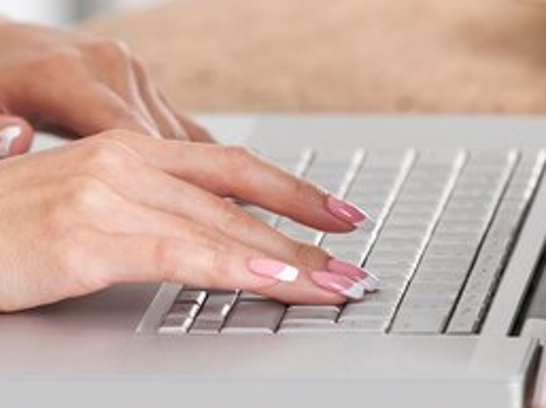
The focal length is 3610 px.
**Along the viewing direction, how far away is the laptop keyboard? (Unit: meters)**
1.26

